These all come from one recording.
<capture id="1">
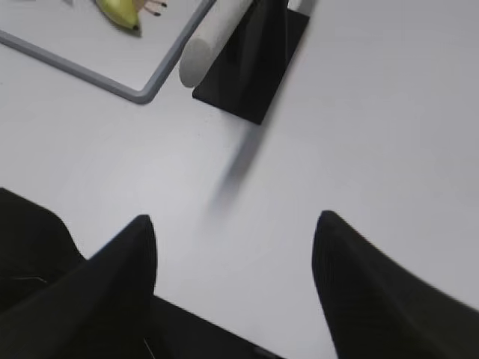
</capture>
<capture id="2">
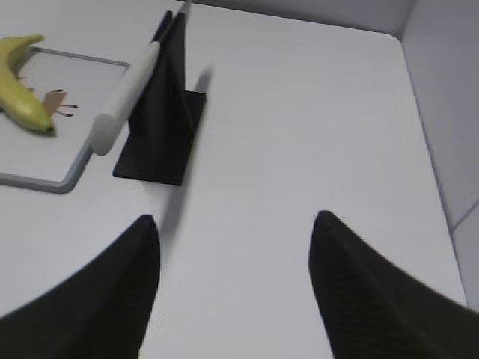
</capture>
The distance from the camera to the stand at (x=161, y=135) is 40 cm.
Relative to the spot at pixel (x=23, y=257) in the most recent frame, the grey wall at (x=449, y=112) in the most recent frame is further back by 11 cm.
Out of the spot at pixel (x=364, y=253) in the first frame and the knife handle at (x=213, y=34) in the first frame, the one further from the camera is the knife handle at (x=213, y=34) in the first frame.
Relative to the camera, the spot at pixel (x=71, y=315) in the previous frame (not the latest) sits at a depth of 7 cm.
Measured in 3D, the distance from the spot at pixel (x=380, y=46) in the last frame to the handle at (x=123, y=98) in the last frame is 50 cm.
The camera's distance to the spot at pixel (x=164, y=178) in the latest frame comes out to 41 cm.
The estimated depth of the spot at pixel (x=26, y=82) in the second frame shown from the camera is 48 cm.
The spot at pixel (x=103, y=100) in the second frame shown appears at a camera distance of 48 cm.
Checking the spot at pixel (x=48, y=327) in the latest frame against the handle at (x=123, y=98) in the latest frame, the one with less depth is the spot at pixel (x=48, y=327) in the latest frame.
